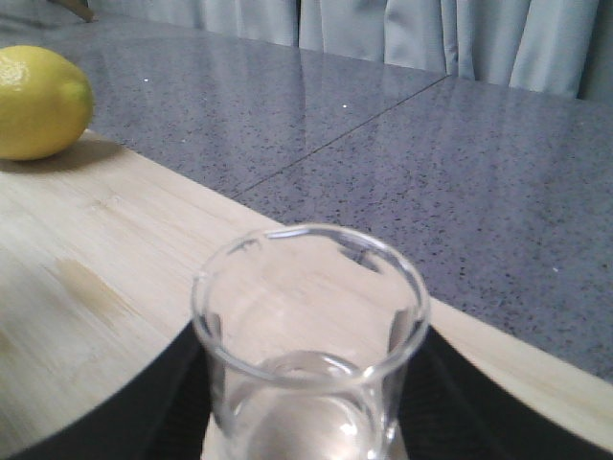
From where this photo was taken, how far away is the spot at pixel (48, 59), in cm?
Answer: Depth: 26.4 centimetres.
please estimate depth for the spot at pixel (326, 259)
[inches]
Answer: 4.2 inches, roughly.
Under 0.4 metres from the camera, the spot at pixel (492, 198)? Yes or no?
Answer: yes
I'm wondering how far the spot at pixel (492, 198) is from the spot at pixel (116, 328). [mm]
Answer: That's roughly 217 millimetres.
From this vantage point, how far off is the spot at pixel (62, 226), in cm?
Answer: The spot at pixel (62, 226) sits about 23.1 centimetres away.
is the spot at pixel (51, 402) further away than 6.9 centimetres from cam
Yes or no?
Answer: yes
